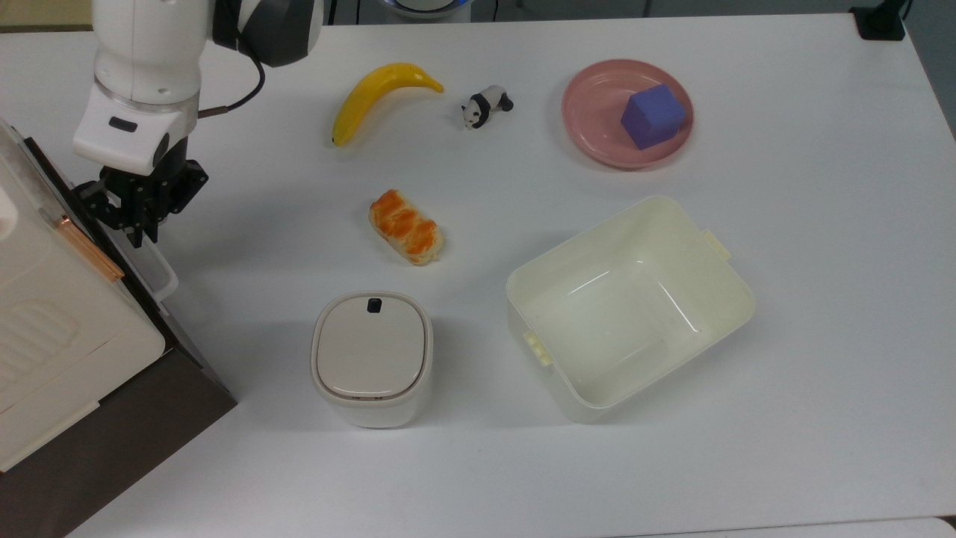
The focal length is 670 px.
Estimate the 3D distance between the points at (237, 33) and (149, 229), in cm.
26.6
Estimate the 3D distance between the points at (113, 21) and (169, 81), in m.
0.063
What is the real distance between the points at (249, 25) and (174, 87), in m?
0.089
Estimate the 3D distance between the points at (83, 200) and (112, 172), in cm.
4.3
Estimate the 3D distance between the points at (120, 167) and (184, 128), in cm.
7.1
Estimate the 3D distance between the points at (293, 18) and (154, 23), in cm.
12.7
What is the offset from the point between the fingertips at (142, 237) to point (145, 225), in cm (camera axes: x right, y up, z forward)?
0.4, 1.4, -0.1
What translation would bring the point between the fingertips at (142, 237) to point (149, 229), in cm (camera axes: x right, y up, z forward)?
1.2, 1.0, -0.8
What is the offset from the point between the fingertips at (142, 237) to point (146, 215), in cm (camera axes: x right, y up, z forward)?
1.1, 2.4, -1.5
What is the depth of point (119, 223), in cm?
69.5
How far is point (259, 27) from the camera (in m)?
0.600
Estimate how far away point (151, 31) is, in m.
0.517
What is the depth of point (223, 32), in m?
0.609
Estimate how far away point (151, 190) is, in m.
0.691
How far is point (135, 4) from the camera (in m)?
0.500
